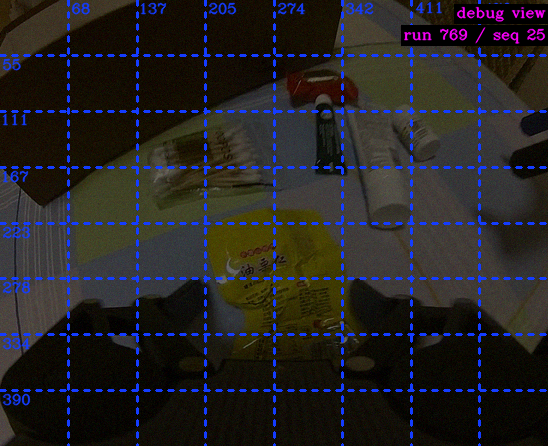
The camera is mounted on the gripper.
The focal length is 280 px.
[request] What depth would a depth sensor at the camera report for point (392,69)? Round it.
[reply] 0.29 meters
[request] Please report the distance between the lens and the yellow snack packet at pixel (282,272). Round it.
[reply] 0.15 meters
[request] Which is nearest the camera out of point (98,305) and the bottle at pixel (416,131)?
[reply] point (98,305)
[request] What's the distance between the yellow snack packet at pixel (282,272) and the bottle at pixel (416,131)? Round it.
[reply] 0.16 meters
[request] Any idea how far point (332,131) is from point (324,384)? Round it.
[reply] 0.20 meters
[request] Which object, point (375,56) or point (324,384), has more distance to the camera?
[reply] point (375,56)
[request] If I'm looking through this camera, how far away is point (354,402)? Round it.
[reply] 0.05 meters
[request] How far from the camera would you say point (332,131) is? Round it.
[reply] 0.21 meters
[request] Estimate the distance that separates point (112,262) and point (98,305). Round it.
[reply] 0.09 meters
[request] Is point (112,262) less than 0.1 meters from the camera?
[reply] no
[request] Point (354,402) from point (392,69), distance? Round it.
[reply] 0.35 meters
